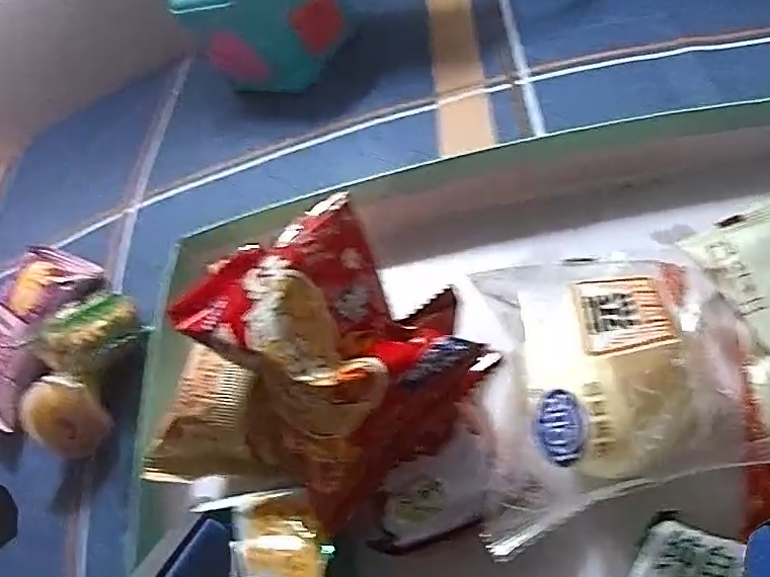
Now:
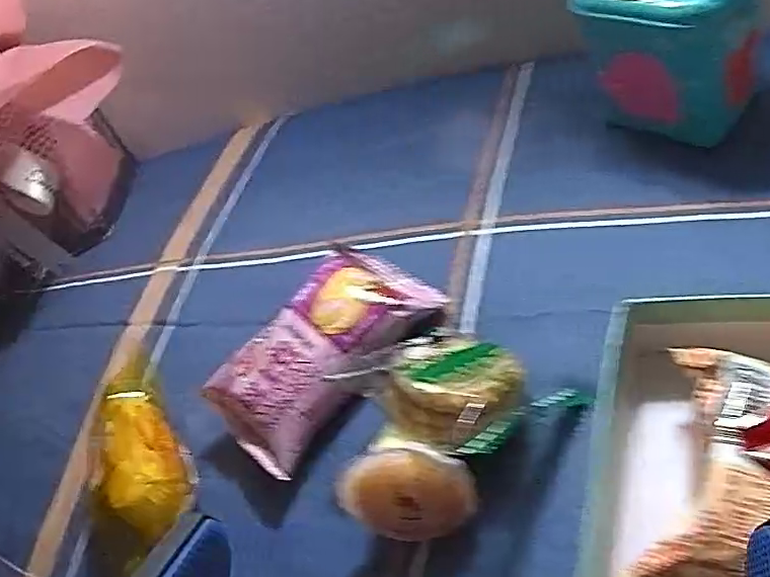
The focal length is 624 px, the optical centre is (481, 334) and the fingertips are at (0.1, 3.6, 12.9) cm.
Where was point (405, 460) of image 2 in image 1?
[49, 390]
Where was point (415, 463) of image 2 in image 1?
[55, 391]
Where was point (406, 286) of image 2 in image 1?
[75, 266]
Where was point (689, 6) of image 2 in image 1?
out of view
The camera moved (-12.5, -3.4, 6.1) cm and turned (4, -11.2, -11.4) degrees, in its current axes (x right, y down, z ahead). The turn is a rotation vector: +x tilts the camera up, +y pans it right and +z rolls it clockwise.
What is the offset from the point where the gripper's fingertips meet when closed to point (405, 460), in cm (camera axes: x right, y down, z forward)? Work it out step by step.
In image 1: (49, 390)
Lens distortion: too large to triangulate
Depth by eye ≈ 20.5 cm
Right of the camera = (x − centre x) × depth / focal length = (405 − 481) × 20.5 / 624 = -2.5 cm
Down from the camera = (y − centre y) × depth / focal length = (460 − 334) × 20.5 / 624 = 4.1 cm
From the fingertips = (right, down, depth) − fingertips = (-2.5, 4.1, 20.5) − (0.1, 3.6, 12.9) = (-2.6, 0.5, 7.6) cm
Would closing now pinch that exact spot? no
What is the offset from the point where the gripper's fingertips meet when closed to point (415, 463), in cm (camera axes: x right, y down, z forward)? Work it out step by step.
In image 1: (55, 391)
Lens distortion: too large to triangulate
Depth by eye ≈ 20.5 cm
Right of the camera = (x − centre x) × depth / focal length = (415 − 481) × 20.5 / 624 = -2.2 cm
Down from the camera = (y − centre y) × depth / focal length = (463 − 334) × 20.5 / 624 = 4.2 cm
From the fingertips = (right, down, depth) − fingertips = (-2.2, 4.2, 20.5) − (0.1, 3.6, 12.9) = (-2.3, 0.6, 7.6) cm
Would closing now pinch that exact spot? no
